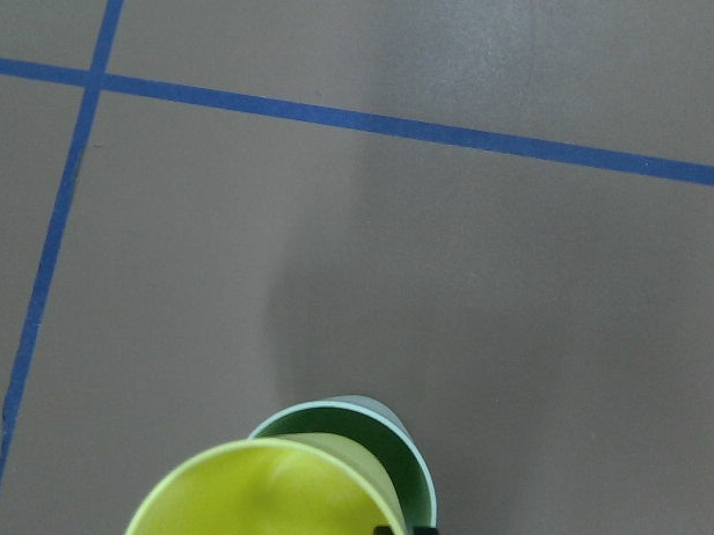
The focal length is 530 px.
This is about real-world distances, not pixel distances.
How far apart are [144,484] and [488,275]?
213 millimetres

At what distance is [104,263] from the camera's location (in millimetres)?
298

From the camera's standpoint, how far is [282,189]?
29.1cm

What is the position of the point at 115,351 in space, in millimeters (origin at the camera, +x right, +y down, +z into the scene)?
(-132, 46, 292)

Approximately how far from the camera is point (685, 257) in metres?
0.267

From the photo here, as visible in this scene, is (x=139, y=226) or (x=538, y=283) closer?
(x=538, y=283)

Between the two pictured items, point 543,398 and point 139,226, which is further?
point 139,226

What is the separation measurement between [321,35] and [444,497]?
0.834ft

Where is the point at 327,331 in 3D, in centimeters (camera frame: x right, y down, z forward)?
(-1.6, 3.4, 28.1)

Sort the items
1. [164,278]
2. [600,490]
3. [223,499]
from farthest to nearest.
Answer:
[164,278] → [600,490] → [223,499]

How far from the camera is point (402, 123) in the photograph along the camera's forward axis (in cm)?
28.8

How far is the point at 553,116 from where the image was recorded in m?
0.280

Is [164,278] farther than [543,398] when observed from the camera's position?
Yes

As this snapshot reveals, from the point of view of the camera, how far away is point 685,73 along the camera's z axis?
27.5 cm

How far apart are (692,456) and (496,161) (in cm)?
17.5

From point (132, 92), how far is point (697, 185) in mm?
308

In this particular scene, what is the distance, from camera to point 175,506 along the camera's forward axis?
0.174 metres

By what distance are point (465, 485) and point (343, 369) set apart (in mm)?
84

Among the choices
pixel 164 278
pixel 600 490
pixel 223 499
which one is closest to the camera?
pixel 223 499

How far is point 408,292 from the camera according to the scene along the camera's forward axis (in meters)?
0.279

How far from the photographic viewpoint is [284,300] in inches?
11.24

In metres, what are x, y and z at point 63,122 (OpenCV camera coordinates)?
(-0.169, -0.084, 0.308)

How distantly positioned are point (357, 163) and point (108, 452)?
0.672 feet
